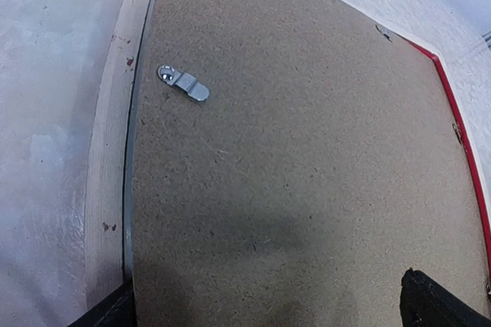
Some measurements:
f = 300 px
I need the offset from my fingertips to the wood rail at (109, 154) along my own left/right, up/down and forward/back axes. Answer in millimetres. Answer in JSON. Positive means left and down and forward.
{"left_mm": 76, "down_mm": -29, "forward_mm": 48}
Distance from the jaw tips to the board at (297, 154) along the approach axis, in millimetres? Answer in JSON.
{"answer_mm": 69}
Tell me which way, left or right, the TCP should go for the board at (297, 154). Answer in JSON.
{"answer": "right"}
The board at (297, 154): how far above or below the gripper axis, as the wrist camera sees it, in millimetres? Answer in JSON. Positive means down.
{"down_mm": -18}
